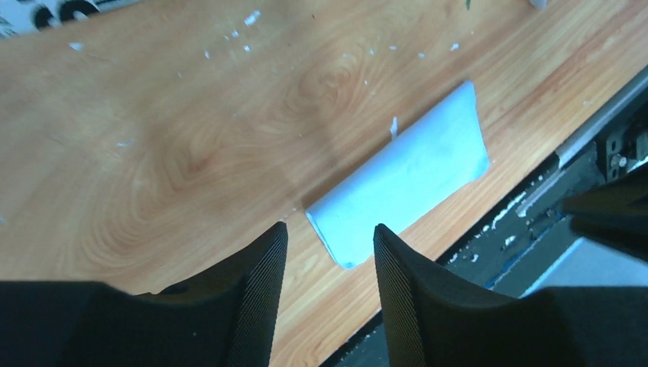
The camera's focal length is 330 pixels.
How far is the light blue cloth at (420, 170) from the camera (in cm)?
23.0
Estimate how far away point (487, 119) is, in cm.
23.7
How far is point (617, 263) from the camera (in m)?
0.42
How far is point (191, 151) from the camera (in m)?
0.16
